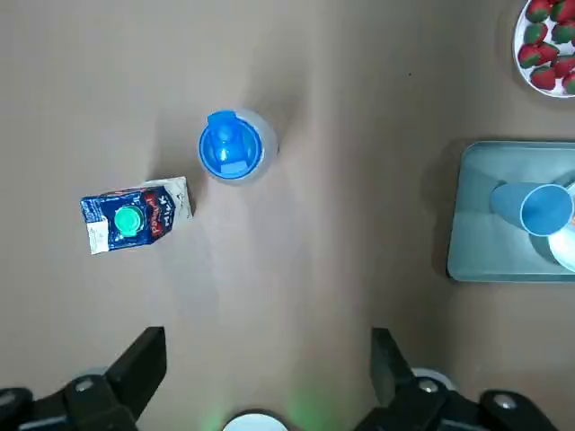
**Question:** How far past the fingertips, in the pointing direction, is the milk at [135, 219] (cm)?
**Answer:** About 26.2 cm.

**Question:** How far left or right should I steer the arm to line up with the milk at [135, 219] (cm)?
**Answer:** 18.1 cm left.

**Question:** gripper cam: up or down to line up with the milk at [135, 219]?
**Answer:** Up.

